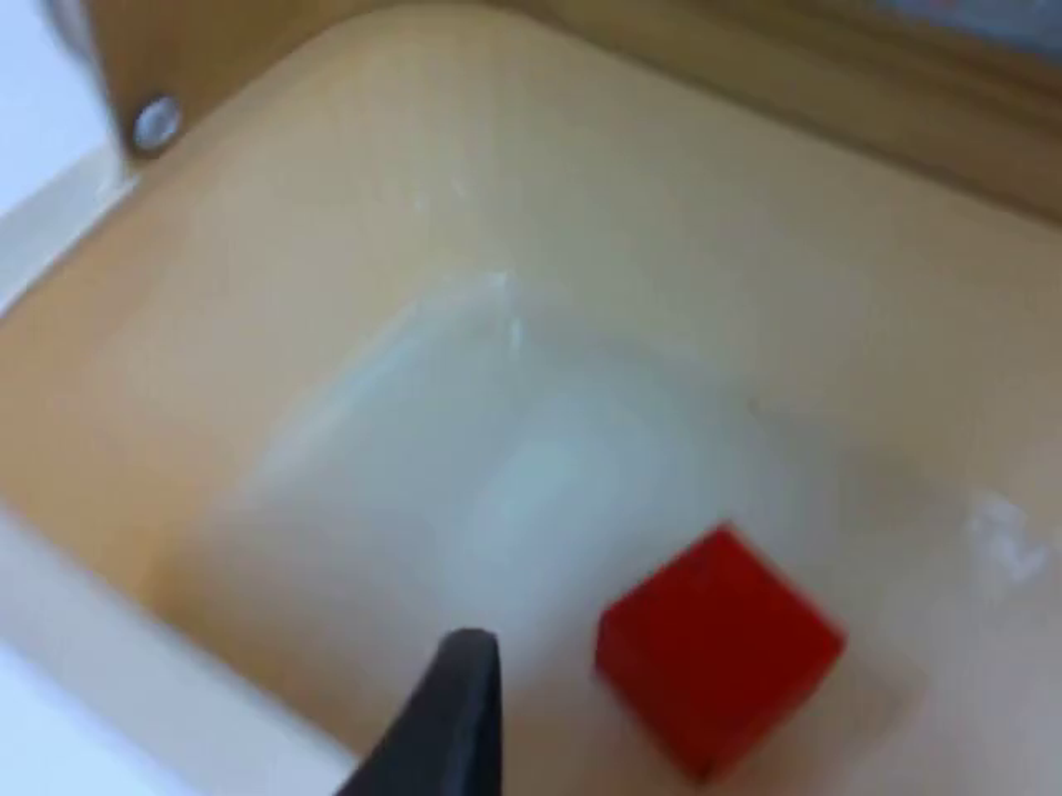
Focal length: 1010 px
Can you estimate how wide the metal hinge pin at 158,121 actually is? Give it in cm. 1.2
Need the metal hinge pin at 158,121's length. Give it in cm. 1.7
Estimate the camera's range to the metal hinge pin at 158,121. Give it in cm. 26.9
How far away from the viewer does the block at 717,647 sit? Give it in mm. 277
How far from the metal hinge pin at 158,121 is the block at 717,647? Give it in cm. 20.5
